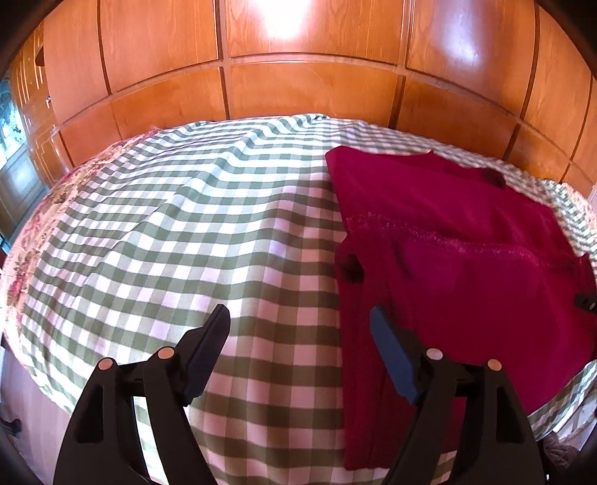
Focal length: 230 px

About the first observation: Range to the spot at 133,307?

152 millimeters, roughly.

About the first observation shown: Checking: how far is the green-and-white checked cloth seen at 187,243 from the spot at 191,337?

I'd say 146 millimeters.

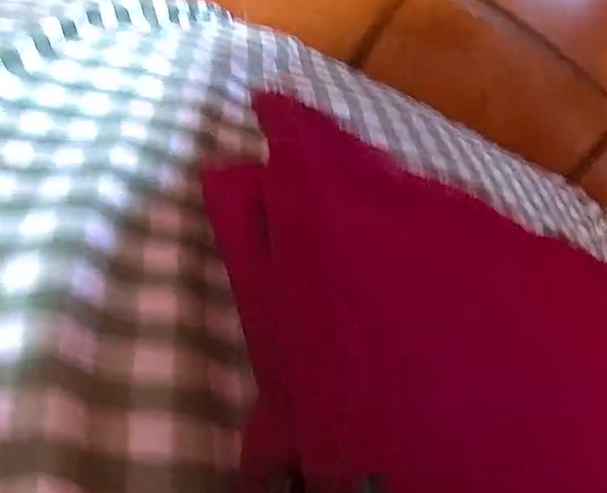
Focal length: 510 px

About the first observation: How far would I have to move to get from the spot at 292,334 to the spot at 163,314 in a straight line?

100 millimeters

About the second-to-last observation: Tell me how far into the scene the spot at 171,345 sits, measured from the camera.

That's 136 millimeters.

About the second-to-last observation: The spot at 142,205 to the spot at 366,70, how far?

approx 487 millimeters

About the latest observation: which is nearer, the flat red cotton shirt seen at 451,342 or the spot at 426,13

the flat red cotton shirt seen at 451,342

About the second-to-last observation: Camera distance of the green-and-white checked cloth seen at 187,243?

It's roughly 204 millimeters from the lens.

